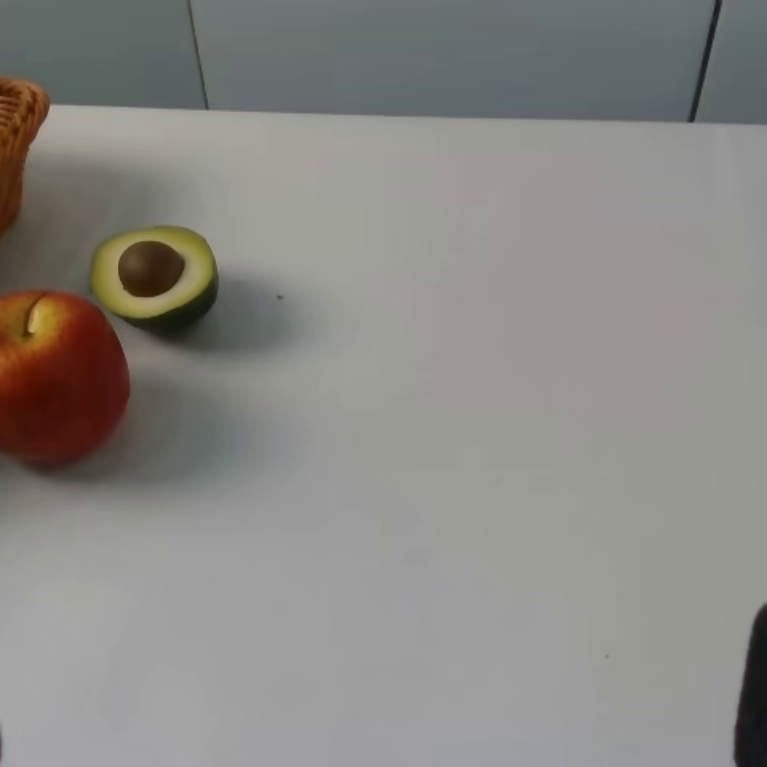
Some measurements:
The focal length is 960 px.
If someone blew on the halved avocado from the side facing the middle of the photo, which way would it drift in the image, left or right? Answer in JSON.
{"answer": "left"}
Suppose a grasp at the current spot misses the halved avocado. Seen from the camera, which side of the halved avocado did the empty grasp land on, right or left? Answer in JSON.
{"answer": "right"}
